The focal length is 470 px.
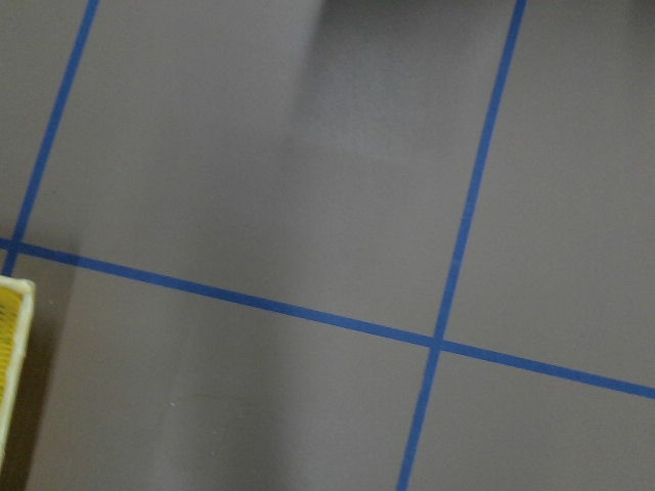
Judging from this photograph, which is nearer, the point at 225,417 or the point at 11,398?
the point at 11,398

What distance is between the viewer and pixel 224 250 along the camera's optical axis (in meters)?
0.441

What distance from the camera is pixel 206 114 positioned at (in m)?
0.448

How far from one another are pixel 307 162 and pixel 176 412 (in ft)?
0.858

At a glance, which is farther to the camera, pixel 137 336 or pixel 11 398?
pixel 137 336

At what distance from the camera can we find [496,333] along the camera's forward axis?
0.446m

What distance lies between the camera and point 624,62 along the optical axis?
1.528 ft

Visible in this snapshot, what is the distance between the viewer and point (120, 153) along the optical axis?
443 mm

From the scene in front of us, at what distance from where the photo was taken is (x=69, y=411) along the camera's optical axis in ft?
1.402

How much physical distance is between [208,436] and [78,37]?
0.395m

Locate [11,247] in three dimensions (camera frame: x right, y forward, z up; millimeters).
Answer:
(-291, 433, -3)

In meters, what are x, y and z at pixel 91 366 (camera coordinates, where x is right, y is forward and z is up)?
(-0.215, 0.430, -0.112)

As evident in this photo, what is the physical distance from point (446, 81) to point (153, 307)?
352mm

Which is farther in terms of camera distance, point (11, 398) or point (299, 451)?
point (299, 451)

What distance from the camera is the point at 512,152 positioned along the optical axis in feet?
1.498

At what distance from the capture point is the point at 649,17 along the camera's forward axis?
47.0cm

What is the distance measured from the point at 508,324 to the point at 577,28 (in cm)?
30.1

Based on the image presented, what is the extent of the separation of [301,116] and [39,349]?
323mm

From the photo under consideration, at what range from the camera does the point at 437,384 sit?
0.442 meters

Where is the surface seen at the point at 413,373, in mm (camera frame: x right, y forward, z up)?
(81, 441, -122)

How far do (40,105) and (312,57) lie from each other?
26.1 centimetres
